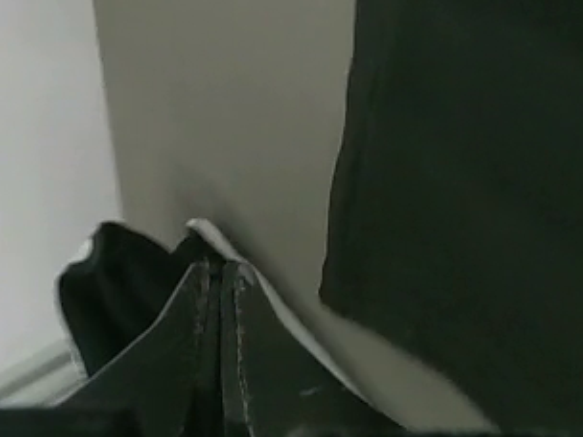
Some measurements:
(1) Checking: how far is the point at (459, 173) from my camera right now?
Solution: 195 mm or so.
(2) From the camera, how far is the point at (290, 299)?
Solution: 324 mm, roughly.
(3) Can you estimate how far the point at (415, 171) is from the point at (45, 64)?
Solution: They're about 238 mm apart.
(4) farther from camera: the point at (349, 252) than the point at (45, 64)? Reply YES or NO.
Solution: NO
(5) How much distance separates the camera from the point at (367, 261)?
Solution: It's roughly 236 mm from the lens.
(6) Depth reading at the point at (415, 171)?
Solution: The depth is 206 mm.
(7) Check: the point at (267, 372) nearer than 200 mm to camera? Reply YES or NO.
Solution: YES
